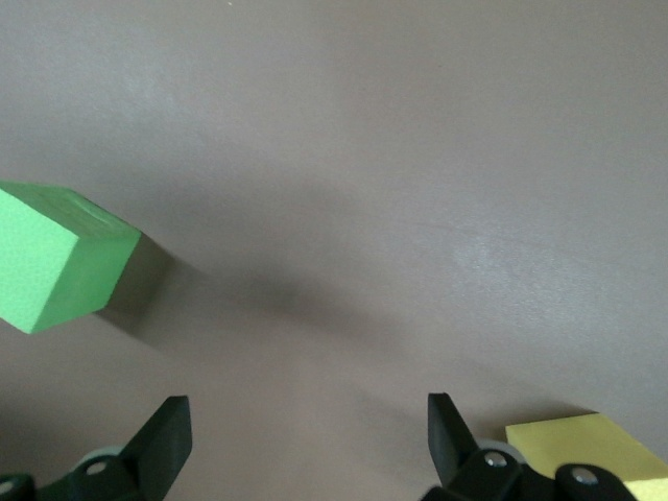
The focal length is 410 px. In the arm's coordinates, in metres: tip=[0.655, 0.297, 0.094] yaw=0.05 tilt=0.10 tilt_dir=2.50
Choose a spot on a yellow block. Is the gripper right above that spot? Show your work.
Yellow block: pixel (590, 438)
Where the gripper would land: (330, 337)
Error right in the image ≈ 0.152 m
Error up in the image ≈ -0.053 m
Image right, in the arm's axes = (cos(yaw), sin(yaw)) = (cos(0.05), sin(0.05)) = (0.999, 0.050)
Image up, in the arm's axes = (-sin(yaw), cos(yaw)) = (-0.050, 0.999)
Move = error right × image right + error up × image up = 0.152 × (0.999, 0.050) + (-0.053) × (-0.050, 0.999) = (0.154, -0.045) m
Goal = tip + move = (0.655, 0.297) + (0.154, -0.045) = (0.809, 0.252) m
Distance to move = √(0.154² + (-0.045)²) = 0.160 m
Lined up (within 0.02 m)? 0.160 ≥ 0.02, so no
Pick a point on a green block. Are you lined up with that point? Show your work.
Green block: pixel (66, 251)
Where the gripper would land: (330, 337)
Error right in the image ≈ -0.132 m
Error up in the image ≈ 0.060 m
Image right, in the arm's axes = (cos(yaw), sin(yaw)) = (cos(0.05), sin(0.05)) = (0.999, 0.050)
Image up, in the arm's axes = (-sin(yaw), cos(yaw)) = (-0.050, 0.999)
Move = error right × image right + error up × image up = -0.132 × (0.999, 0.050) + 0.060 × (-0.050, 0.999) = (-0.135, 0.053) m
Goal = tip + move = (0.655, 0.297) + (-0.135, 0.053) = (0.520, 0.350) m
Distance to move = √((-0.135)² + 0.053²) = 0.145 m
Lined up (within 0.02 m)? 0.145 ≥ 0.02, so no
